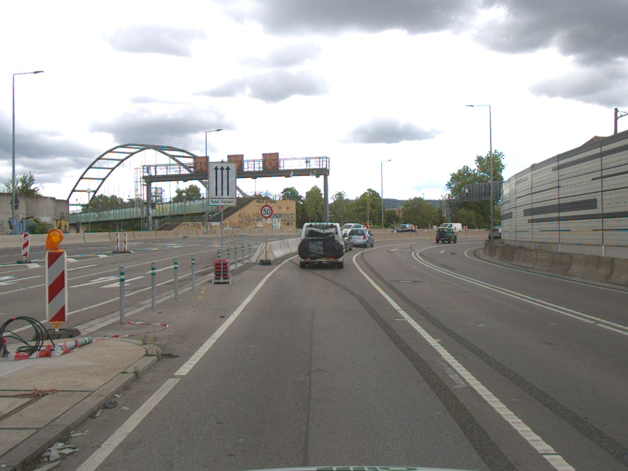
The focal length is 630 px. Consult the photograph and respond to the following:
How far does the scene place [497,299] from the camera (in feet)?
50.8

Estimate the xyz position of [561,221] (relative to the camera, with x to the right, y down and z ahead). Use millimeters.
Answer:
(11660, -601, 29496)

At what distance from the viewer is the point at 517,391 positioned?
6397mm

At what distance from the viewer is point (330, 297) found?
1577 cm

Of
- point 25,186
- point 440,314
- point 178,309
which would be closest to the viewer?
point 440,314

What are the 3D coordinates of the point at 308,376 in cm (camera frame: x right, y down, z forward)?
(-6, 151, 711)

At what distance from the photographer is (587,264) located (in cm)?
2322

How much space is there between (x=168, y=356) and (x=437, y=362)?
10.9 feet

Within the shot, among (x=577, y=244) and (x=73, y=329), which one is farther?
(x=577, y=244)

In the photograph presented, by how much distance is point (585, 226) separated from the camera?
26713 mm

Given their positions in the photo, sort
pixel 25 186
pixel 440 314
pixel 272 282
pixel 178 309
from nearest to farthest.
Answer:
pixel 440 314 → pixel 178 309 → pixel 272 282 → pixel 25 186

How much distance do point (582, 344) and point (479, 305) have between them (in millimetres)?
4894

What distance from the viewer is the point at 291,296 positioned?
15.8 metres

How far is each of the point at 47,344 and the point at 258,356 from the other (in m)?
3.20

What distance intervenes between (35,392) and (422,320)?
7200mm

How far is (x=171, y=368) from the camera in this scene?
7356mm

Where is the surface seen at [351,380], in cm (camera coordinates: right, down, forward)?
(40, 148, 682)

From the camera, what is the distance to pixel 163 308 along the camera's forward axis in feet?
43.8

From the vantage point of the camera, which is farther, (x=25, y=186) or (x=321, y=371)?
(x=25, y=186)

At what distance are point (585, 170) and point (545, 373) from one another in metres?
21.7

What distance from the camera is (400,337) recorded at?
9.69 m

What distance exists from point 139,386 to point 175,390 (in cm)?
45

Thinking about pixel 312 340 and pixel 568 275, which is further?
pixel 568 275
